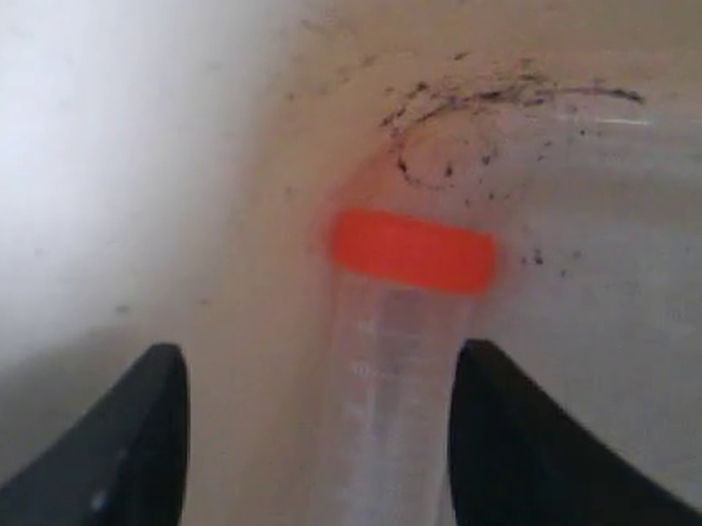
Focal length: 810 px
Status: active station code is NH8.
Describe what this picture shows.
A clear tube with a bright red-orange cap lies on a pale surface marked with dark specks, with two dark gripper fingers at the bottom of the view.
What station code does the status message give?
The station code is NH8.
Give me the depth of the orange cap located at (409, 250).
16.4 centimetres
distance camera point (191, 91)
12.9 centimetres
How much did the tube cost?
Can't tell from the photo.
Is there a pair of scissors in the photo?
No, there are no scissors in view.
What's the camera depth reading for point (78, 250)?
12.4 centimetres
